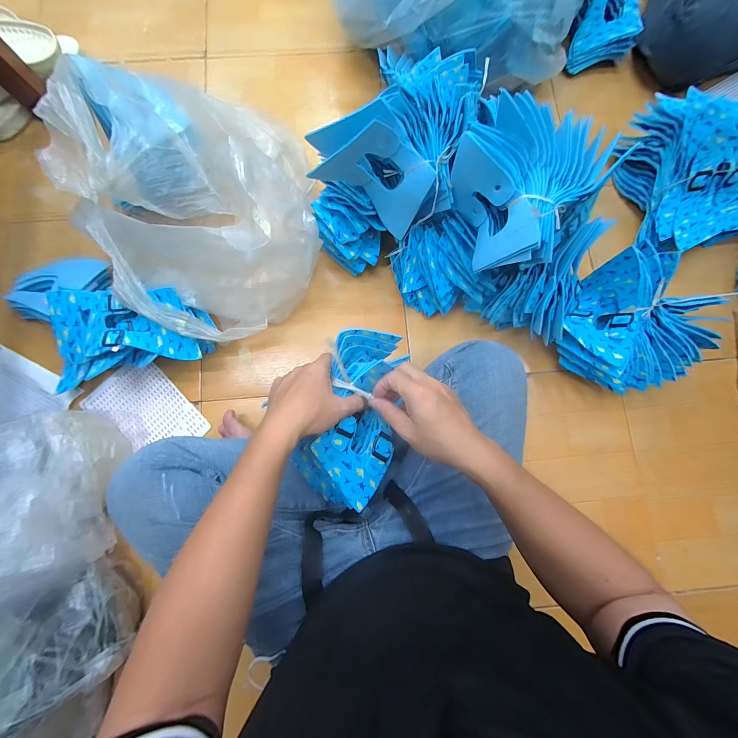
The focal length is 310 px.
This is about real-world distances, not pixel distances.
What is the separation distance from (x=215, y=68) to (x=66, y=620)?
1.073 meters

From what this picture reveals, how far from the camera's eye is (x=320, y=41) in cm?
73.9

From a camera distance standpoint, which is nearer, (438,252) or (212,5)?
(438,252)

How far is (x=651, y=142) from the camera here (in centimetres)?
62.2

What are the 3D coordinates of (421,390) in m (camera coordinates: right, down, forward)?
(0.053, 0.022, 0.315)

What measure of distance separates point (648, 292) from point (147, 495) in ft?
2.452

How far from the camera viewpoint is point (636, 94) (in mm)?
710

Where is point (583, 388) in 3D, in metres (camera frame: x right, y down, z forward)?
(0.410, 0.037, 0.597)

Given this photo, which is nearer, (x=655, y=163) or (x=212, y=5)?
(x=655, y=163)

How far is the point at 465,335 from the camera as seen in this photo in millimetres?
614

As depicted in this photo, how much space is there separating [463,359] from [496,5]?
0.652m

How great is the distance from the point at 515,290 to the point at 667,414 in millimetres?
380

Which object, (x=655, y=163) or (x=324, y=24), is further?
(x=324, y=24)

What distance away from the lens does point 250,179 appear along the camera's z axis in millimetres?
468

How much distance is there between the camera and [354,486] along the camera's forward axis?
1.268ft

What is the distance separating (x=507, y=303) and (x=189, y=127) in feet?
2.076

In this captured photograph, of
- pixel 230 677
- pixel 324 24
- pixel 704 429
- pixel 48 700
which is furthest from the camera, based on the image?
pixel 324 24

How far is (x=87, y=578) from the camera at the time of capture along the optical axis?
461 mm

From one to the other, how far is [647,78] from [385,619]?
3.945ft

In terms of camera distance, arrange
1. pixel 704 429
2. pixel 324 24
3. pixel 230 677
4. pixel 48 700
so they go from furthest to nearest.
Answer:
pixel 324 24 → pixel 704 429 → pixel 48 700 → pixel 230 677

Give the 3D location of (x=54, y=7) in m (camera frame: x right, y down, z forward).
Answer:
(-0.765, -0.879, 0.758)

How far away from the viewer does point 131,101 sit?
0.483 metres

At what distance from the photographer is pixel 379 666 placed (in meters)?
0.232
